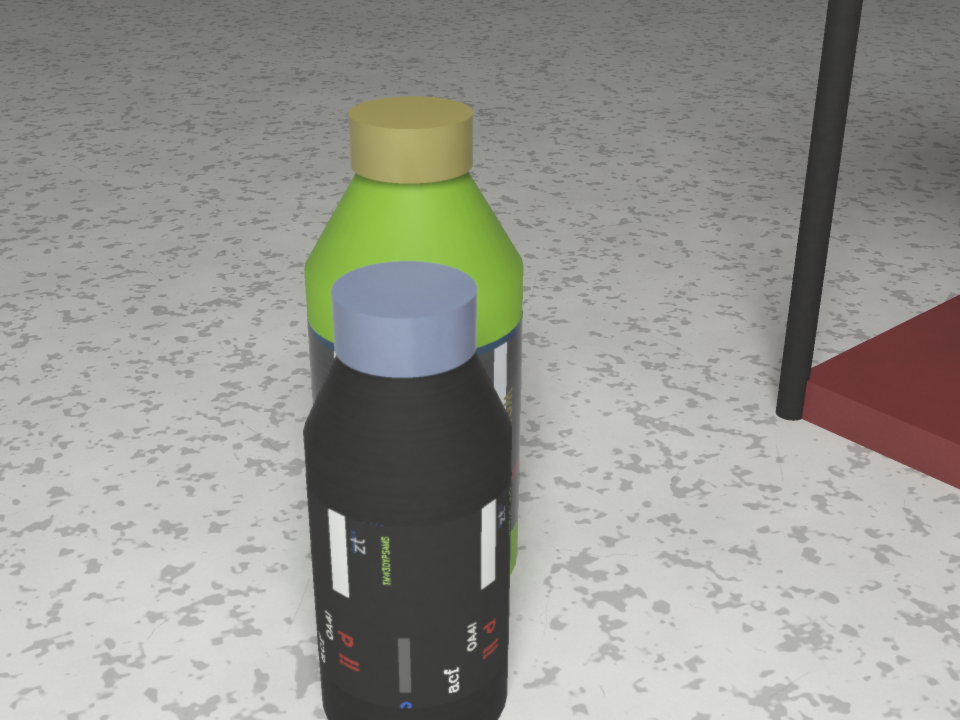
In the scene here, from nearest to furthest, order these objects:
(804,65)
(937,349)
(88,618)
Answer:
(88,618), (937,349), (804,65)

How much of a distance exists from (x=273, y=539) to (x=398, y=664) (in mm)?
100

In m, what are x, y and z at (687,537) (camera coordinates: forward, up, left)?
(0.357, -0.052, -0.061)

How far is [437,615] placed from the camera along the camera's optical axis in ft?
0.856

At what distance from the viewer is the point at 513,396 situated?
0.314 m

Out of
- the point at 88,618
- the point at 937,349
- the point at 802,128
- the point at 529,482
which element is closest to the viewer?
the point at 88,618

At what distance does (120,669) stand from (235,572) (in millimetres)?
46

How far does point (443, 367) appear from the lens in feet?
0.802

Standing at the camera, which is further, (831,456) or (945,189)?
(945,189)

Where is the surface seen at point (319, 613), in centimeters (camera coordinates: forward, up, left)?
(27.5, -5.7, 3.6)

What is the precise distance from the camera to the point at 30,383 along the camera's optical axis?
0.442 metres

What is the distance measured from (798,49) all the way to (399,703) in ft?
2.600

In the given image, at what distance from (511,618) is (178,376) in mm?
184

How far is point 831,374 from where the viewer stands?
1.372ft

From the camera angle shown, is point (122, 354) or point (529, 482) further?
point (122, 354)

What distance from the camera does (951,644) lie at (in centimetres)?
31.4

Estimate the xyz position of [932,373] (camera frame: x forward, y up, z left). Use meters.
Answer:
(0.419, -0.005, -0.156)

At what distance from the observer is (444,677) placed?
0.883 feet

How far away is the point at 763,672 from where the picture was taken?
30.4 cm

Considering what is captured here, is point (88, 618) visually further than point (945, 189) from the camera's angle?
No

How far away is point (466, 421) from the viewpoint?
0.249 metres

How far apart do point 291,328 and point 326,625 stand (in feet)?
0.748

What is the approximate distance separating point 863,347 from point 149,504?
0.253 meters
